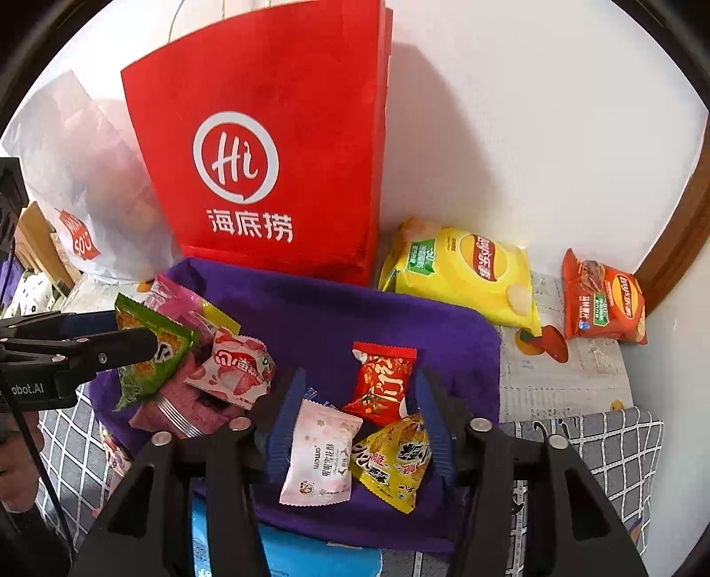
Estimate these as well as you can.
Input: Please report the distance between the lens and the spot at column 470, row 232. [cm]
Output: 29.8
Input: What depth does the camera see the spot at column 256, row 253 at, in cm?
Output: 25.4
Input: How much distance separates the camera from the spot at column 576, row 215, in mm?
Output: 259
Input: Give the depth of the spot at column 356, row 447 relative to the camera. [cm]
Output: 18.2
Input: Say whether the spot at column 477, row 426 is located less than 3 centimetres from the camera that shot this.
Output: no
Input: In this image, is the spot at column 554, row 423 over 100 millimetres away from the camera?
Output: yes
